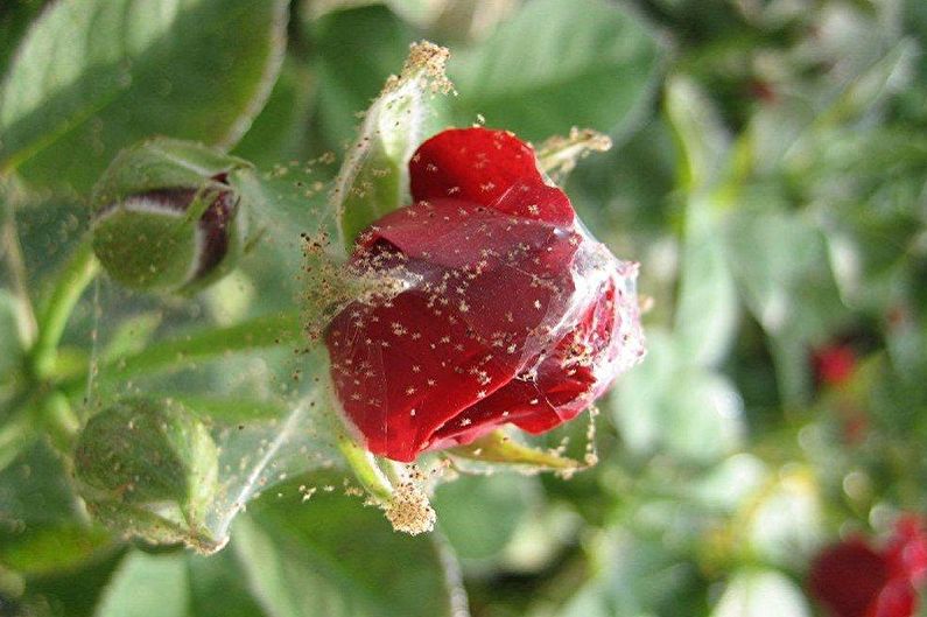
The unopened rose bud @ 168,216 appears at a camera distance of 13.3 centimeters.
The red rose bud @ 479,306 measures 2.5 centimeters across.
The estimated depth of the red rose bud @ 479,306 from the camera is 12.0 centimeters.
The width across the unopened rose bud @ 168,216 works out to 1.4 centimeters.
